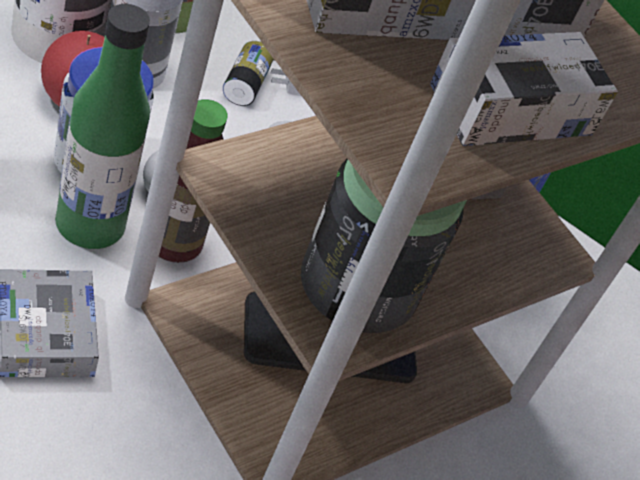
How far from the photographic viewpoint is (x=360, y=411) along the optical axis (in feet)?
3.407

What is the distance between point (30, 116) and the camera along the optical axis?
3.803 feet

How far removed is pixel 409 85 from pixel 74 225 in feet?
1.279

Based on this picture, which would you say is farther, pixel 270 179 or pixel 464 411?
pixel 464 411

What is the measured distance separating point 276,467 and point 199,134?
263mm

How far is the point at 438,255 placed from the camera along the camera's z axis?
82.0cm

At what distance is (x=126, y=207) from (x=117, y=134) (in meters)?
0.099

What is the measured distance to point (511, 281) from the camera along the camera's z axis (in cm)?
93.5

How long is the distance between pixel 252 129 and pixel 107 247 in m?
0.207

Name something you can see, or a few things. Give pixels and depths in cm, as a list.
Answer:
- box (535, 90): 74.6 cm
- bottle (106, 137): 98.1 cm

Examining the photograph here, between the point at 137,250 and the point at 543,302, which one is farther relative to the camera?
the point at 543,302

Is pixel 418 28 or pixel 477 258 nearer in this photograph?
pixel 418 28

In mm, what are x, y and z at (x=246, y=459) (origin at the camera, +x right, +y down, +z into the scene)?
(-56, 167, 984)

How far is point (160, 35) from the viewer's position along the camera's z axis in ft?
3.827

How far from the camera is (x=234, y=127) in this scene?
3.988 feet

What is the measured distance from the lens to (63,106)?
3.515ft

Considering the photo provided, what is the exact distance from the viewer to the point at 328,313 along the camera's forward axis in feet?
2.822

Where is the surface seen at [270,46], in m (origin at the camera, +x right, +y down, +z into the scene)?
(-0.030, -0.116, 0.775)
